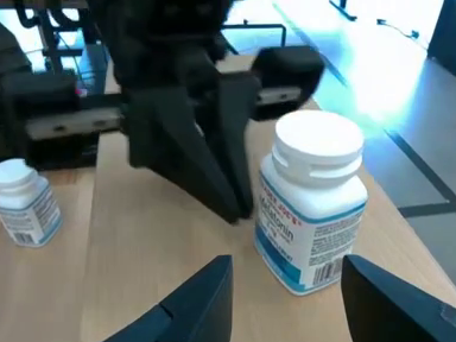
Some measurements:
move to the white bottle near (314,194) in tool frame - right by 1.2cm; up by 0.5cm; forward by 6.0cm
